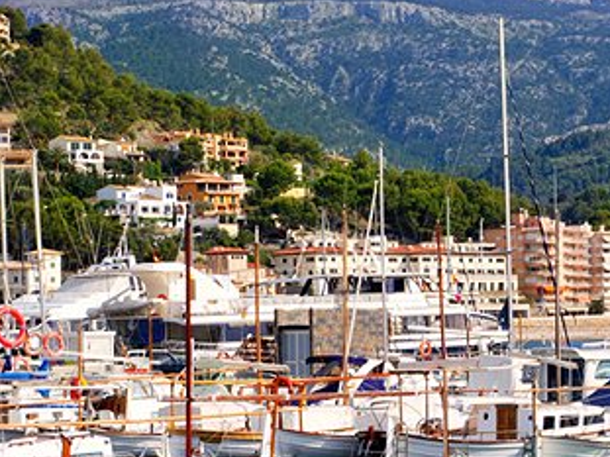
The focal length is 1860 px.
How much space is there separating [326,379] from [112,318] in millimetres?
44131

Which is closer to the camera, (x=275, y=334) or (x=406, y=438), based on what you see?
(x=406, y=438)

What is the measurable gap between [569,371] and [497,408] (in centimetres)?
683

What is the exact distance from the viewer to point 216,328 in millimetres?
79759

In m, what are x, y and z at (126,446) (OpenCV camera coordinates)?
(-3.74, 4.59, 39.65)

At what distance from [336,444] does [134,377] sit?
6374 mm

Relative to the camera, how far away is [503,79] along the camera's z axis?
5196 cm

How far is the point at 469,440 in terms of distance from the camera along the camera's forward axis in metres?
42.0

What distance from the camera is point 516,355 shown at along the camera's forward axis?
47.3 m

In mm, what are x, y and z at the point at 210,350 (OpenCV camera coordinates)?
(-3480, 4520, 69701)

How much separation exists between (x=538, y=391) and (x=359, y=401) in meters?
5.24

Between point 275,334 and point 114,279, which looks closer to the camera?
point 275,334

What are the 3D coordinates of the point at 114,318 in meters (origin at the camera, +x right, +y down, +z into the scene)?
(-8.08, 3.85, 80.38)

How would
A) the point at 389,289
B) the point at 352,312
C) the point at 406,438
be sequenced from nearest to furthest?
1. the point at 406,438
2. the point at 352,312
3. the point at 389,289

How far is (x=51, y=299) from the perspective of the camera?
7718 centimetres

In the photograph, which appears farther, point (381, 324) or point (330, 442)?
point (381, 324)

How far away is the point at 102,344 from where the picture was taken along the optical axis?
68139mm

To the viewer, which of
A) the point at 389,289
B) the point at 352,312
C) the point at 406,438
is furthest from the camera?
the point at 389,289

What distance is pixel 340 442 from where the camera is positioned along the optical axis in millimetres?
42559

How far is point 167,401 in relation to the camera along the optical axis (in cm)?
4485

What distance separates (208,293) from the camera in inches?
3084

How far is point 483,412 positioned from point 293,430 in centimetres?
442

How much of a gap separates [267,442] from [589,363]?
2257 centimetres
